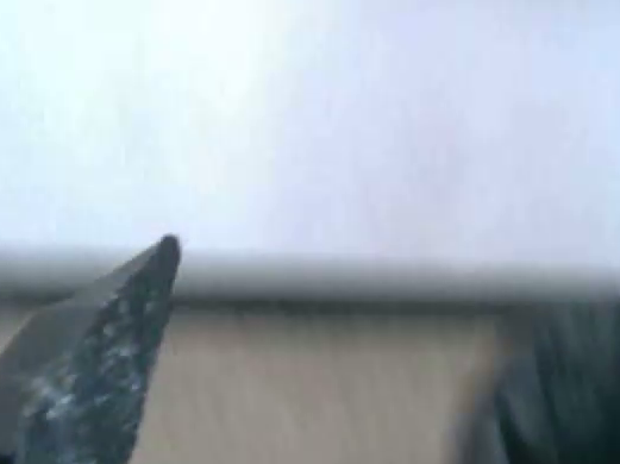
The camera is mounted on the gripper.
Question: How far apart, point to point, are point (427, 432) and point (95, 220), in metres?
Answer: 0.343

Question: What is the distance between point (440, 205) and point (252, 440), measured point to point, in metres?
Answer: 0.234

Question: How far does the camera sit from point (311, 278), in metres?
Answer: 0.572

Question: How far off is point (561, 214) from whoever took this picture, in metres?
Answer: 0.521

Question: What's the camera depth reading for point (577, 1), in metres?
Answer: 0.421

